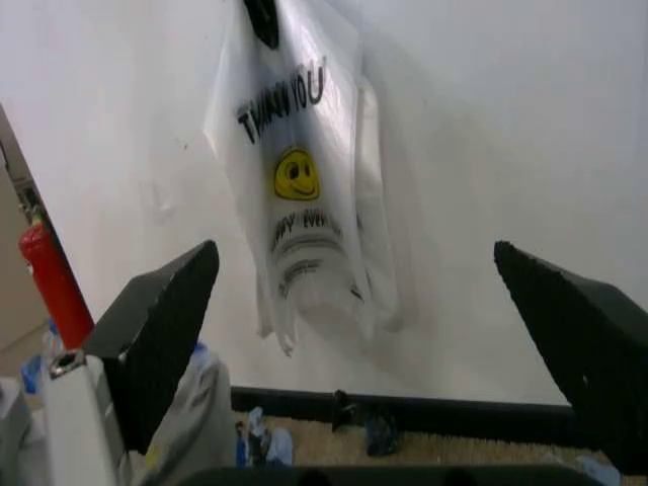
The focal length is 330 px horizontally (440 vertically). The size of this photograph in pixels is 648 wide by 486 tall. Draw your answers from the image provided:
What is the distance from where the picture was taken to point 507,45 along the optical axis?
0.361 meters

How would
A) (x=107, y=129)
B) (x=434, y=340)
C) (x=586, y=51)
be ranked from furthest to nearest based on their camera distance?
(x=107, y=129)
(x=434, y=340)
(x=586, y=51)

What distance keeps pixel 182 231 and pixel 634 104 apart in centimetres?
69.4

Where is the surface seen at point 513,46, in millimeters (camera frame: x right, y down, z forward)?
(215, -166, 360)

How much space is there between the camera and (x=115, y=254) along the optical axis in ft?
2.595

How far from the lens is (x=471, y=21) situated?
36.8 centimetres

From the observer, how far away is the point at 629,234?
1.205ft

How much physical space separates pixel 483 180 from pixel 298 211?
0.266m

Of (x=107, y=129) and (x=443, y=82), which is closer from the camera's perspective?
(x=443, y=82)

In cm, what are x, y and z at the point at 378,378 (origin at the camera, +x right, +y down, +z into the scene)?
(10.1, 17.1, 56.6)

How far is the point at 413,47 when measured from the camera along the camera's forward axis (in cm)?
40.0

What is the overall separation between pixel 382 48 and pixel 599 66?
0.757 ft

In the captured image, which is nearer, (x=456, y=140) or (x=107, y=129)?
(x=456, y=140)

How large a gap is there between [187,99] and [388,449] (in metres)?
0.559

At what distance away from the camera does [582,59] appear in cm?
34.0

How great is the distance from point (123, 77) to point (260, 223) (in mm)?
403

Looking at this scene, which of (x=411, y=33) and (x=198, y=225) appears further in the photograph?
(x=198, y=225)

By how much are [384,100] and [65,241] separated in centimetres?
90.2

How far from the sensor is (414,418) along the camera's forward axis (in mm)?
549

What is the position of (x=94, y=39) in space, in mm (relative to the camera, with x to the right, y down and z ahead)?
(-424, -291, 612)

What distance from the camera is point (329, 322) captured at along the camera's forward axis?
1.882ft

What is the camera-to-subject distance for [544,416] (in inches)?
18.00

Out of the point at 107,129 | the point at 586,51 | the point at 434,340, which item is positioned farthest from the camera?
the point at 107,129
